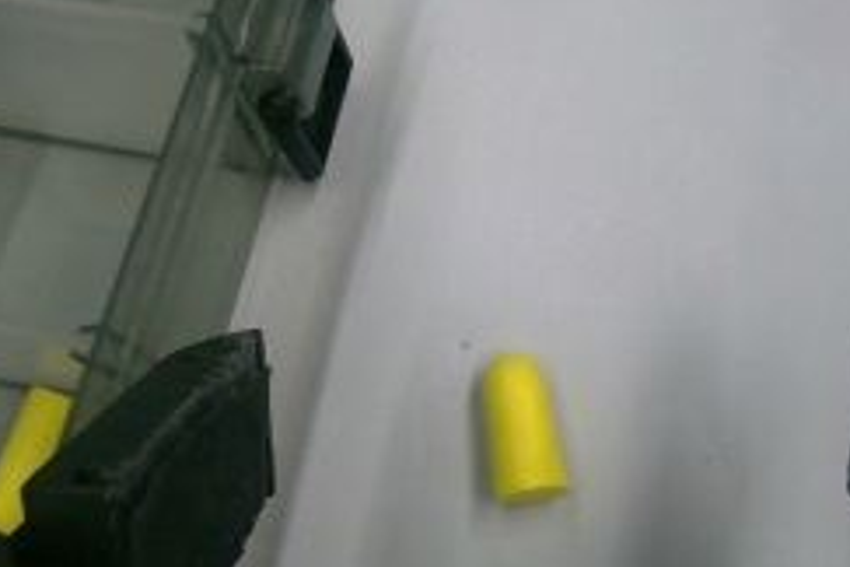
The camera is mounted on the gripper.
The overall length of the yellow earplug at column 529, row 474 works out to 2.4 cm.
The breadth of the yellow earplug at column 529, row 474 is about 1.1 cm.
